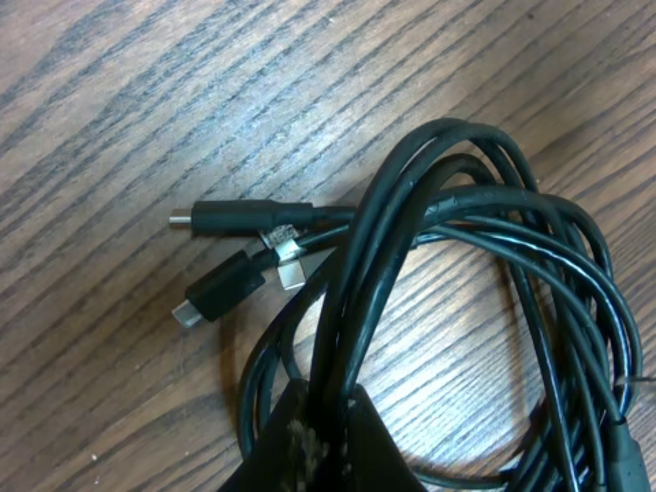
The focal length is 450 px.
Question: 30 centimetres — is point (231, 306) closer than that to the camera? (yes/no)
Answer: Yes.

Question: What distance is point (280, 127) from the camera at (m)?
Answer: 0.139 metres.

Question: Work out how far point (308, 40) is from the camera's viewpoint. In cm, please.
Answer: 14.0 centimetres.

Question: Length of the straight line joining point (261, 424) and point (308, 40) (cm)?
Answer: 12.0 centimetres.

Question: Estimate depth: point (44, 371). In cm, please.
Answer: 12.8 centimetres.

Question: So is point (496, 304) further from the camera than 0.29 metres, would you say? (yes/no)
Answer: No.

